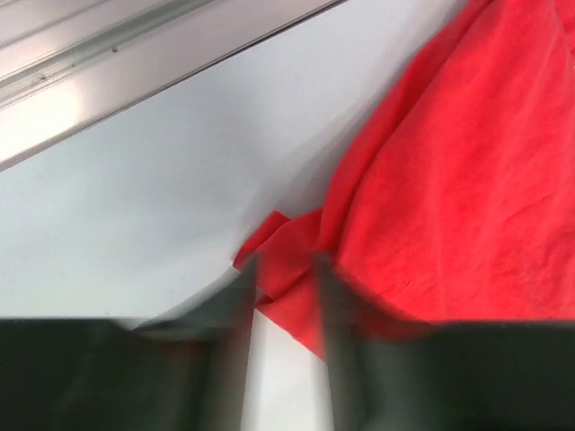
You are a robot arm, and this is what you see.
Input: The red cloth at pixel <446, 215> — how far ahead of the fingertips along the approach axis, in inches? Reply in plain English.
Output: Along the tool axis, the red cloth at pixel <446, 215> sits beyond the tool tip by 2 inches.
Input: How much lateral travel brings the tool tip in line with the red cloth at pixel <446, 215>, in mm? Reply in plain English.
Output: Measured sideways from the fingers, the position of the red cloth at pixel <446, 215> is 91 millimeters right.
